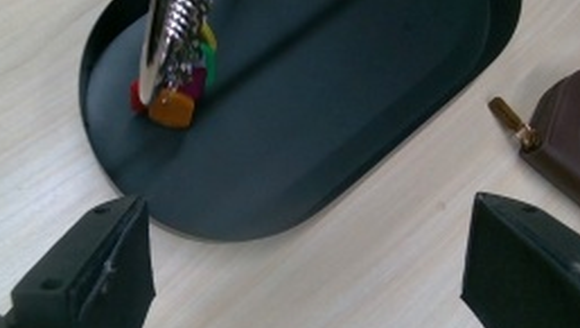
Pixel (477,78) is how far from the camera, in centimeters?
32.2

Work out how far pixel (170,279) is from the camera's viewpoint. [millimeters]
253

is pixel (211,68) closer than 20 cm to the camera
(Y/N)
N.

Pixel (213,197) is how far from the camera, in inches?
10.6

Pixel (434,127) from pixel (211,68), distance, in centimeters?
14.9

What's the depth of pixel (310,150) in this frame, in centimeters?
29.2

